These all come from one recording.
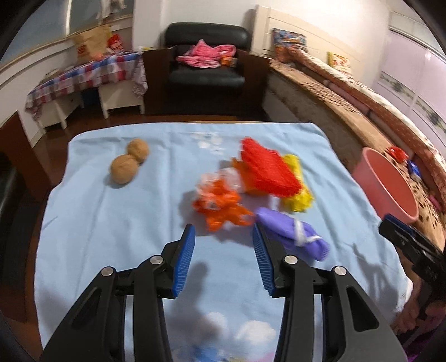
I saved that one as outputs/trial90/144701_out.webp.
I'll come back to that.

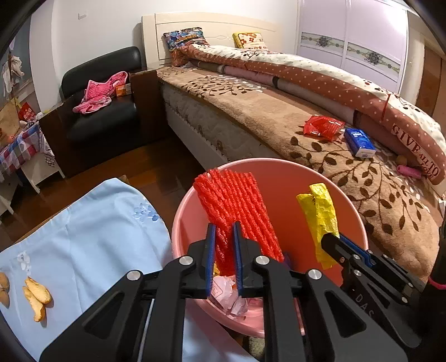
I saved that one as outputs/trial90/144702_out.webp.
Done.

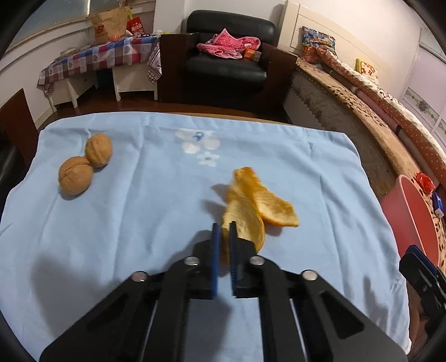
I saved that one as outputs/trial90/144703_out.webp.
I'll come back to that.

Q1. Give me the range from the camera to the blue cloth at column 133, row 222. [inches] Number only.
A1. 4.8

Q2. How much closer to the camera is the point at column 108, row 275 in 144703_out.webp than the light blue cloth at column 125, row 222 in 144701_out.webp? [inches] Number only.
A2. 2.8

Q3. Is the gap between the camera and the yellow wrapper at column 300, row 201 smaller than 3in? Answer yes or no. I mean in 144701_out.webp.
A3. No.

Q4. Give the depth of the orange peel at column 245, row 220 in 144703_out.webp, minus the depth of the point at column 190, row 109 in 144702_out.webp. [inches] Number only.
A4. -23.1

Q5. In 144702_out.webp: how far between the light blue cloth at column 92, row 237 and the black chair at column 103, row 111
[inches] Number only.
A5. 43.0

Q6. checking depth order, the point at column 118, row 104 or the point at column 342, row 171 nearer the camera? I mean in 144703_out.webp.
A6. point at column 342, row 171

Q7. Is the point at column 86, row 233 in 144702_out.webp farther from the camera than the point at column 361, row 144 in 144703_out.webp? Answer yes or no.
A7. No.

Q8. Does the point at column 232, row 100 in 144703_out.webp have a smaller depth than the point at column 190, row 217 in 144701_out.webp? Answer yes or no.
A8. No.

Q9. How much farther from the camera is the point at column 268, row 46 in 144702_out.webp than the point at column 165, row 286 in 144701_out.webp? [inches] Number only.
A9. 64.7

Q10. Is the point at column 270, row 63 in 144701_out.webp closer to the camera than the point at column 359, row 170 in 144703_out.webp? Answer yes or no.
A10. No.

